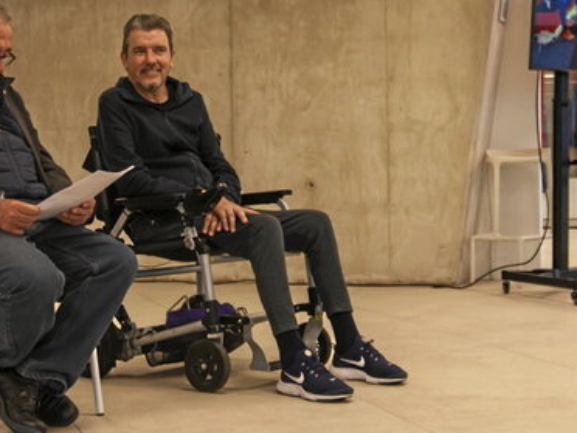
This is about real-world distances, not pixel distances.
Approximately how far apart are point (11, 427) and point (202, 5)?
15.4 feet

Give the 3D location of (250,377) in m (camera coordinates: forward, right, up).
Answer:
(3.90, -0.12, -0.52)

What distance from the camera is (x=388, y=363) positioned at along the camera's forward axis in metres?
3.71

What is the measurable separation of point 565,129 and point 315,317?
9.90 feet

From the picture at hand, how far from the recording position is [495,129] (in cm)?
718

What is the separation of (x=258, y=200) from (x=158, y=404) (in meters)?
0.78

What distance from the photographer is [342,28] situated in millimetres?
7054

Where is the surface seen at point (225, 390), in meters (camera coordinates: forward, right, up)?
(3.70, -0.19, -0.53)

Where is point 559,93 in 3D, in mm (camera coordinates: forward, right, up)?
(6384, 1437, 650)

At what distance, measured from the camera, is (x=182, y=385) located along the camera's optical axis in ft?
12.5

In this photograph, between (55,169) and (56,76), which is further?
(56,76)

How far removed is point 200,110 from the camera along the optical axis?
4.03 m

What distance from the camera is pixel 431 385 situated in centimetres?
369

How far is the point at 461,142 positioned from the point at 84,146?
2.37 meters

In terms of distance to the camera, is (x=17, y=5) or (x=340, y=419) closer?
(x=340, y=419)

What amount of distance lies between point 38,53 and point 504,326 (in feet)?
12.6

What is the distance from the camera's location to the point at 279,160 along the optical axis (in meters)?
7.23

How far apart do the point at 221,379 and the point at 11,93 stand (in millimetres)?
1032

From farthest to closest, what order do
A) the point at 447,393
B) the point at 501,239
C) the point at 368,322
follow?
the point at 501,239, the point at 368,322, the point at 447,393

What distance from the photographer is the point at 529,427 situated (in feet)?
10.0

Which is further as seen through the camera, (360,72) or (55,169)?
(360,72)

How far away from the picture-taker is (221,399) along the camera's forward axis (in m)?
3.54

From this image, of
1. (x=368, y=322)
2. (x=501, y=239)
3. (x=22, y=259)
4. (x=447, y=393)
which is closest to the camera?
(x=22, y=259)
